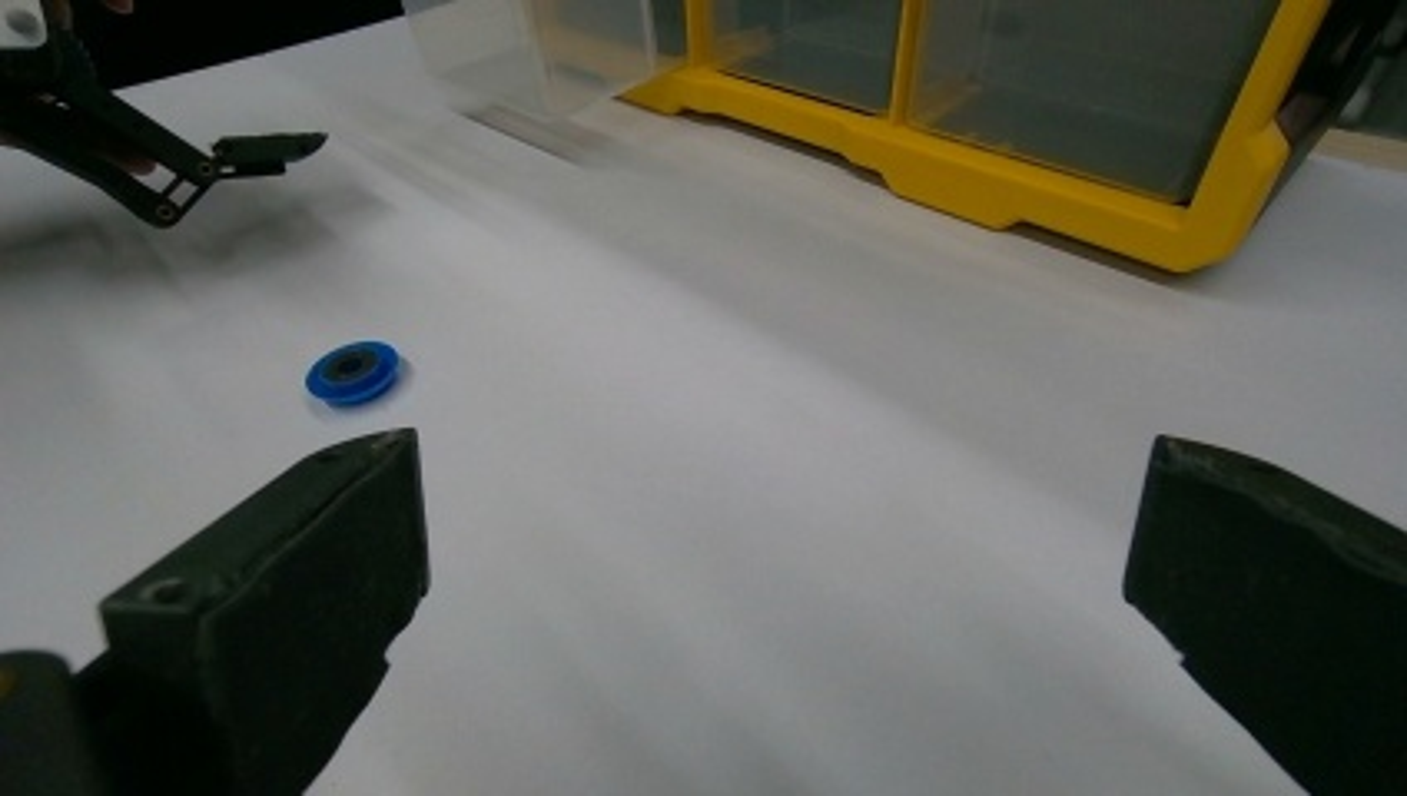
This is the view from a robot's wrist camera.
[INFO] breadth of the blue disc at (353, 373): 3 centimeters
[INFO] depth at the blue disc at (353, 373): 24 centimeters
